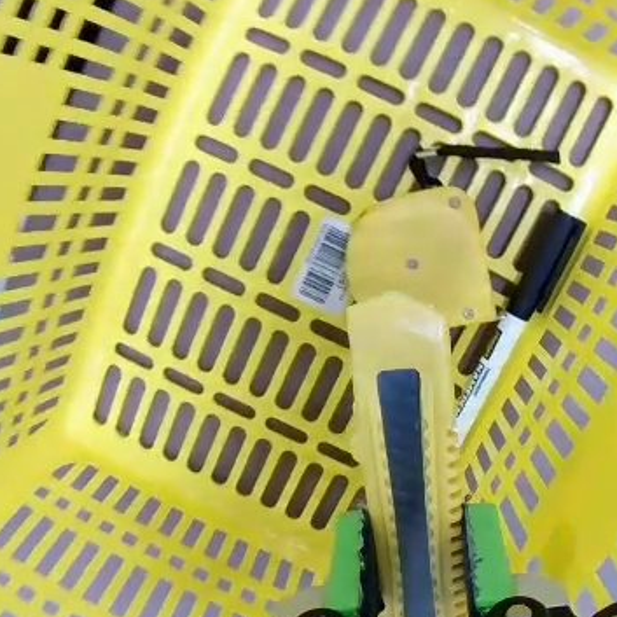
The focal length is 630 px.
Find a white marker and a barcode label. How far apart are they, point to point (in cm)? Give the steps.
White marker: at (521, 305), depth ≈ 26.9 cm
Barcode label: at (325, 264), depth ≈ 27.7 cm
Difference across the image ≈ 8.7 cm
Depth difference = 27.7 - 26.9 = 0.8 cm
Total distance = √(difference across the image² + depth difference²) = √(8.7² + 0.8²) = 8.7 cm
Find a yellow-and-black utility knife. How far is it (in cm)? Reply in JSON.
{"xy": [415, 404], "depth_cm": 13.1}
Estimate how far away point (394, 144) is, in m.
0.262
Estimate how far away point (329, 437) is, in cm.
30.0
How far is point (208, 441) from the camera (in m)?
0.304
